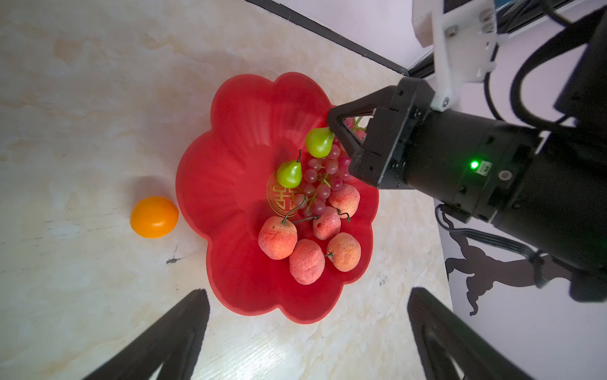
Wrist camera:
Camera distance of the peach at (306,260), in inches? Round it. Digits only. 9
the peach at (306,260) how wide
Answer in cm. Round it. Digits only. 4
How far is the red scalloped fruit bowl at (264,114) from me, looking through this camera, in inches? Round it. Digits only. 10
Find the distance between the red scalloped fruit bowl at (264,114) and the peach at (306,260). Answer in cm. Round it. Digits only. 16
